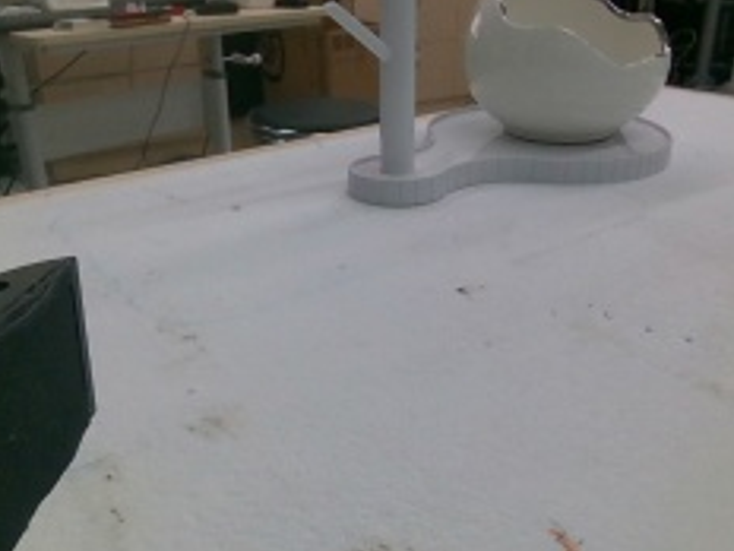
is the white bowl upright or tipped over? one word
Upright
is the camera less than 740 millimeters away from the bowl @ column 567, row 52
Yes.
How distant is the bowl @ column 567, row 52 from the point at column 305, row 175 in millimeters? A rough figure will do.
Approximately 178 millimeters.
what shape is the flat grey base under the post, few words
Curvy, with rounded ends and a narrower waist
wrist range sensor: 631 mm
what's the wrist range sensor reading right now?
631 mm
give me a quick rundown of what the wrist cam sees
A white, slightly stained surface fills most of the view, with a grey stand and a white bowl with a wavy rim at the far side. A dark piece, probably part of the gripper, pokes in at the left edge. Behind are a desk, a dark round seat and some brown cardboard-like panels.
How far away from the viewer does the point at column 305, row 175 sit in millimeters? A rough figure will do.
Approximately 441 millimeters.
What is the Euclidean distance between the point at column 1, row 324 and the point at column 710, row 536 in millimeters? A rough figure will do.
Approximately 173 millimeters.
